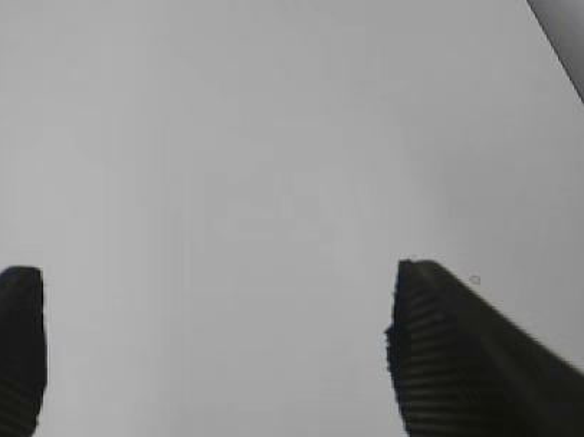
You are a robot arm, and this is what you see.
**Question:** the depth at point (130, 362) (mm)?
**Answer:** 355 millimeters.

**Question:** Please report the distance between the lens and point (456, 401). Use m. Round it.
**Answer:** 0.10 meters.

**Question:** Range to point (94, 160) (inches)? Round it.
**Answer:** 16 inches.

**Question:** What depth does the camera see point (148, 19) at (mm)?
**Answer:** 484 millimeters.

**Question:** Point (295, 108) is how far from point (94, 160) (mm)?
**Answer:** 134 millimeters.

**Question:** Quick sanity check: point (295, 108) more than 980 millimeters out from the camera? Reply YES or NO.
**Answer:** NO.

